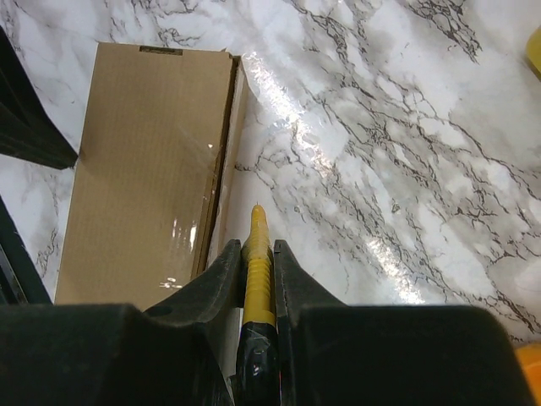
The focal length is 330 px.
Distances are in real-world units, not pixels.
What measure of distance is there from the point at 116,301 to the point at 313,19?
0.244 m

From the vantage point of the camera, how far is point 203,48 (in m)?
0.262

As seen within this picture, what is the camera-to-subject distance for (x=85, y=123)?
216mm

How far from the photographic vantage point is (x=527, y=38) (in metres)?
0.227

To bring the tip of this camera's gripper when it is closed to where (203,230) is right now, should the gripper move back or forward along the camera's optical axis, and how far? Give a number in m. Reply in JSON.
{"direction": "forward", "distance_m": 0.055}

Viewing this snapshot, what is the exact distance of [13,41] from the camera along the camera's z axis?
28.9 centimetres

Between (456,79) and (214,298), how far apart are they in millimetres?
235

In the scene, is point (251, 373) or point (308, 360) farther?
point (251, 373)

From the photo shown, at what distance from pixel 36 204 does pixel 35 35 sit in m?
0.148

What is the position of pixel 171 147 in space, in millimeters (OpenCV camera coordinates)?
(-63, -36, 207)

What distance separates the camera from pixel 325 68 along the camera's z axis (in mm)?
247

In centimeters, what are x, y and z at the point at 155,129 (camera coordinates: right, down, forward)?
(-7.4, -4.7, 20.9)

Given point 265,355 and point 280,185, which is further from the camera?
point 280,185

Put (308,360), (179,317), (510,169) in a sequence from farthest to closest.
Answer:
1. (510,169)
2. (179,317)
3. (308,360)

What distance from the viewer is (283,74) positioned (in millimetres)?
252

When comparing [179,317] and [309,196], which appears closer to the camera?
[179,317]

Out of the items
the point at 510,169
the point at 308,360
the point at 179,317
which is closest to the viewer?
the point at 308,360

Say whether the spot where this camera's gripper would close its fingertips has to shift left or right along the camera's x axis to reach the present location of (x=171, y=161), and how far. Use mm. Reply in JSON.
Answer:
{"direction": "left", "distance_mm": 57}

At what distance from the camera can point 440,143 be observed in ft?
0.764

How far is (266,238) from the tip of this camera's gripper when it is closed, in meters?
0.006

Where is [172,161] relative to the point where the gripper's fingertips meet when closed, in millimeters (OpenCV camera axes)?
(-56, -47, 57)

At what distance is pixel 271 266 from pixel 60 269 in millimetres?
169

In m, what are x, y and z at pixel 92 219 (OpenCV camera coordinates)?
(-0.117, 0.010, 0.214)

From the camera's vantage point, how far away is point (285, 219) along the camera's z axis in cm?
24.7

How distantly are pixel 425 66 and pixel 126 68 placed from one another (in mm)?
206

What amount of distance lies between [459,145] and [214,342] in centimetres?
22.7

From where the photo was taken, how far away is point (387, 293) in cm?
23.4
